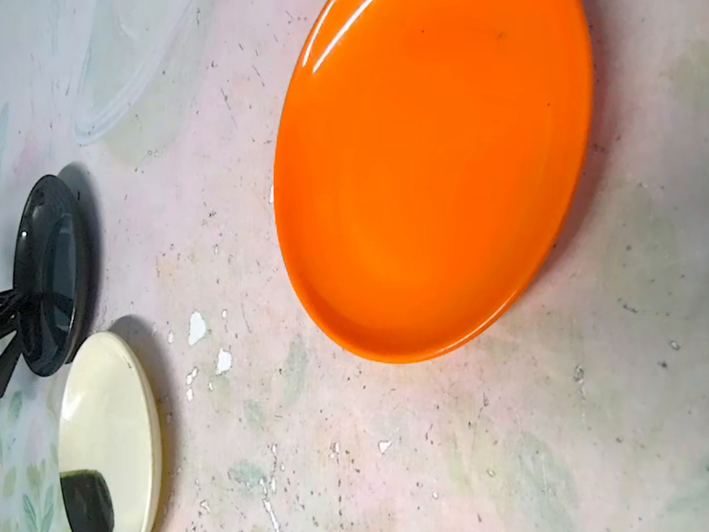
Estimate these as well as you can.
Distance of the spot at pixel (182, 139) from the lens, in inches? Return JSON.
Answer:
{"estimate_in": 15.1}
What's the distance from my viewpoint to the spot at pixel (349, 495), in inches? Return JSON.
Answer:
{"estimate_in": 9.6}
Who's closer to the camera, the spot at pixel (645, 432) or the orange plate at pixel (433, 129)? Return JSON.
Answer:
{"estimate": "spot at pixel (645, 432)"}
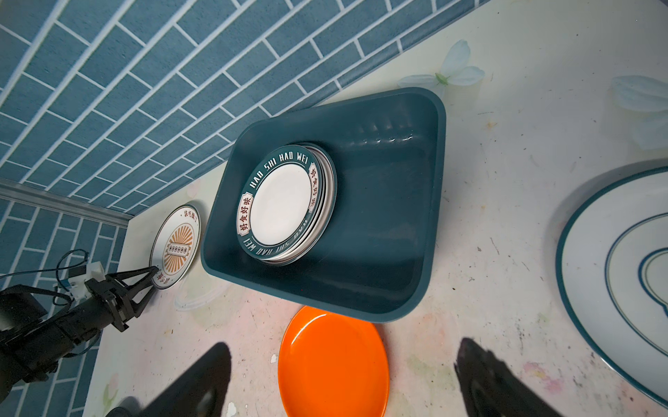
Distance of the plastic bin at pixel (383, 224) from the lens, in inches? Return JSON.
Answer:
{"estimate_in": 12.5}
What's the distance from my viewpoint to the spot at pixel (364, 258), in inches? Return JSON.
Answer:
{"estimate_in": 12.4}
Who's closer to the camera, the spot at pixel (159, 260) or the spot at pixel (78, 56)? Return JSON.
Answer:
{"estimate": "spot at pixel (78, 56)"}
